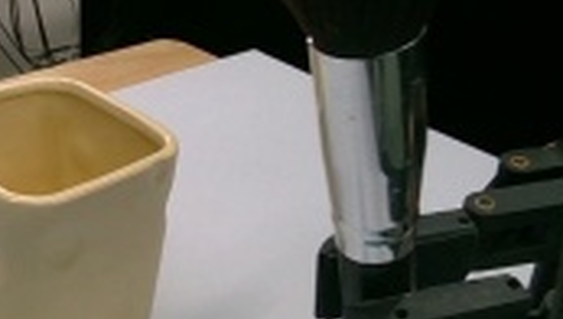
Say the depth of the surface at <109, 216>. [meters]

0.24 m

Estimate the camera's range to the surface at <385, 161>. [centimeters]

14 cm

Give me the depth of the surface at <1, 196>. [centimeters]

21 cm

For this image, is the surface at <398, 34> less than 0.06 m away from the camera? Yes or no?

no

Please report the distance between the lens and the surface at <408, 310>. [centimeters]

16 cm

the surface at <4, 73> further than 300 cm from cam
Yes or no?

no

